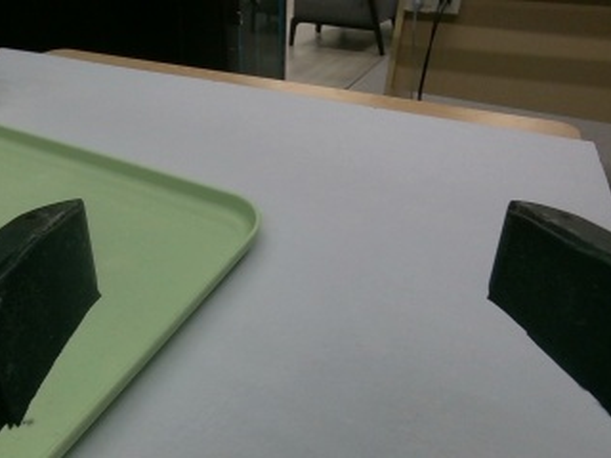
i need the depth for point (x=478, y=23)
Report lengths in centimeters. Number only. 143
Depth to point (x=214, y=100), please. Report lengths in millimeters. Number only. 449
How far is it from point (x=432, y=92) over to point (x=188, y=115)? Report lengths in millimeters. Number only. 1385
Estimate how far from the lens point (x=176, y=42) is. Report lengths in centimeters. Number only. 154
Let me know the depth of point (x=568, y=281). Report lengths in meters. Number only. 0.08
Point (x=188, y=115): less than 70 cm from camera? Yes
